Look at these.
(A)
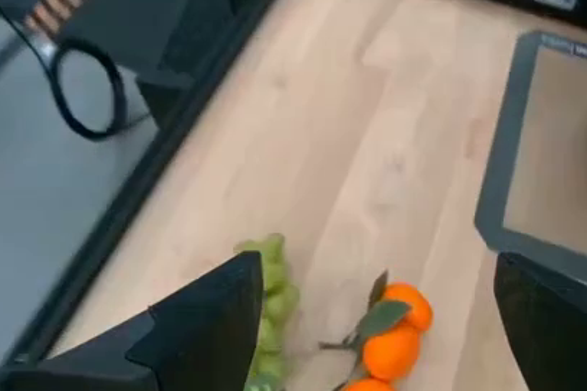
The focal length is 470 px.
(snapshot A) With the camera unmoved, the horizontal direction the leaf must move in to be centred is left.
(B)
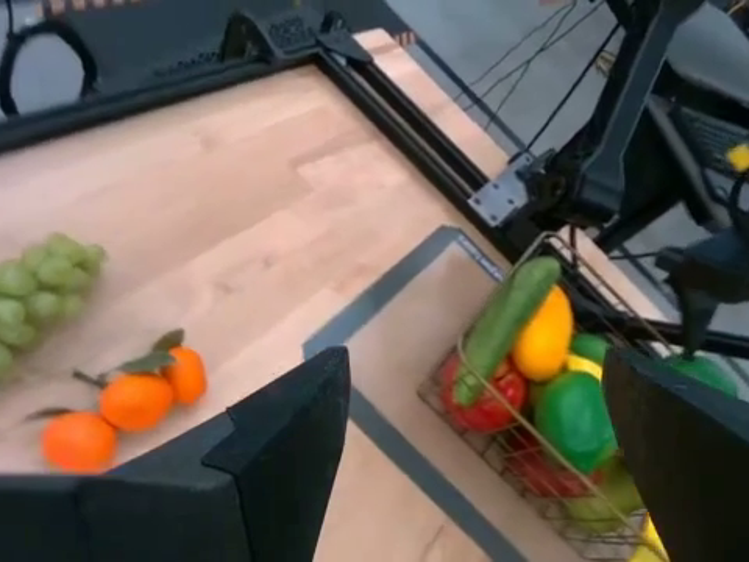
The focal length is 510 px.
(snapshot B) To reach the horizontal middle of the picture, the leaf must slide right.
